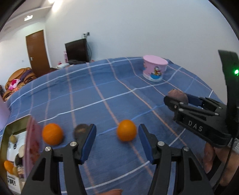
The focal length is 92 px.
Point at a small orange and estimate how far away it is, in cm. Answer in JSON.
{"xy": [126, 130], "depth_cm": 14.4}
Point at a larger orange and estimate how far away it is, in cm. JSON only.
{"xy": [52, 135], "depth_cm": 12.8}
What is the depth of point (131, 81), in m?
0.322
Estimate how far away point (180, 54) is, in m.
0.668
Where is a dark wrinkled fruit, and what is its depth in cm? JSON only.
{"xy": [81, 130], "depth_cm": 14.8}
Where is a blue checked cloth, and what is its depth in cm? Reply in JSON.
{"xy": [92, 96], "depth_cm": 26.1}
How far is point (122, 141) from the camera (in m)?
0.155
